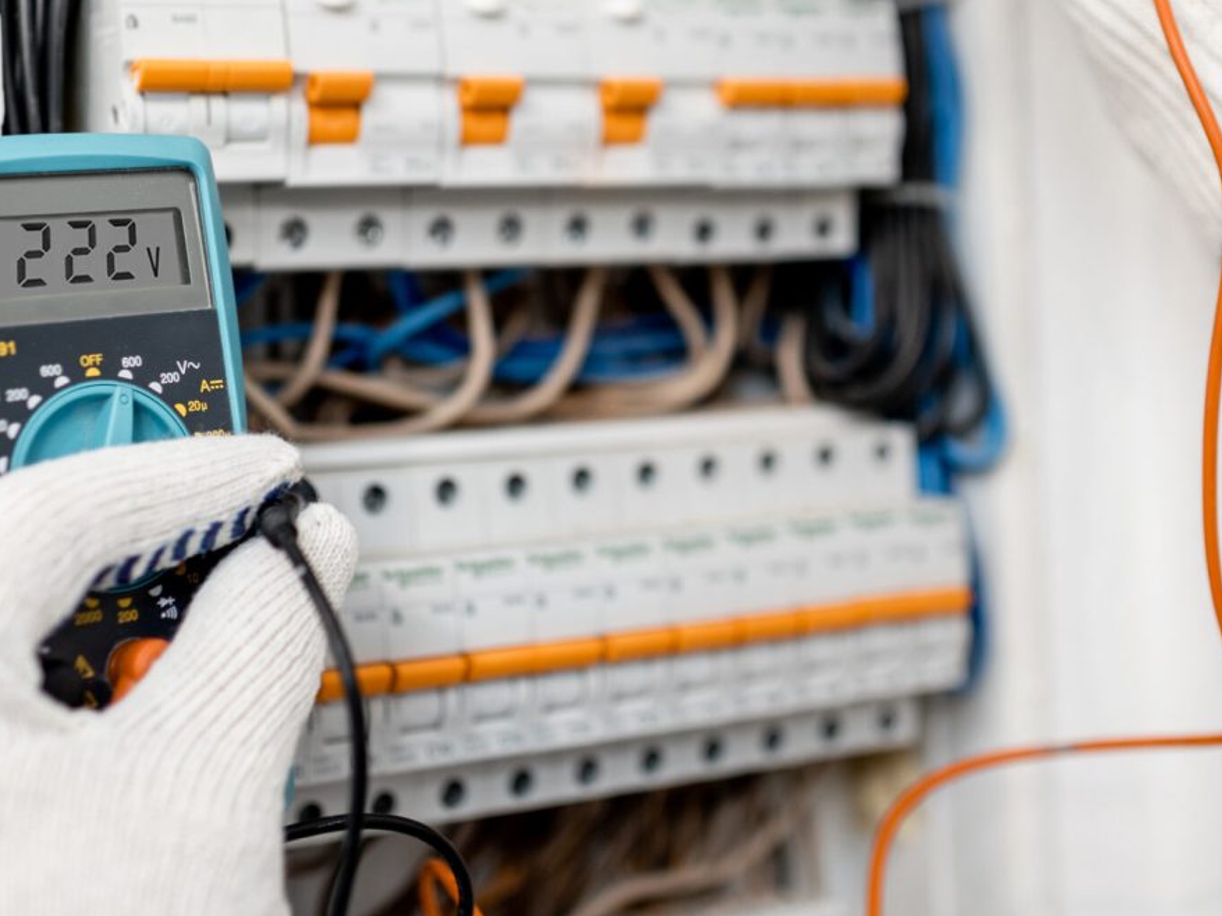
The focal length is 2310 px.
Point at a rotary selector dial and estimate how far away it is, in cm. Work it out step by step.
Pixel: (93, 422)
Edges: (18, 436), (169, 408)
Size in pixels = sqrt((169 - 18)^2 + (436 - 408)^2) = 154 px
Real size ≈ 3.1 cm
Depth = focal length * real size / size in pixels = 2310 * 3.1 / 154 = 46.5 cm
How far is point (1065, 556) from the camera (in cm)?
62.8
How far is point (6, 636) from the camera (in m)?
0.43
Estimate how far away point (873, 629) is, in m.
0.62
